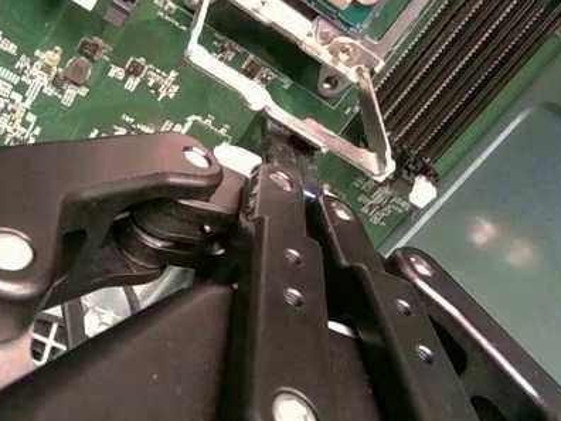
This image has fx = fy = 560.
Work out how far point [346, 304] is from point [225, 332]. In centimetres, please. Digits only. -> 3.1
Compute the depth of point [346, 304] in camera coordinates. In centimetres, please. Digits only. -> 10.5
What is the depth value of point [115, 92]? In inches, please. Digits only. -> 7.6
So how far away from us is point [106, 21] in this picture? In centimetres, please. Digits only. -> 18.0
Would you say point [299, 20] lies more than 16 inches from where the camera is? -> no
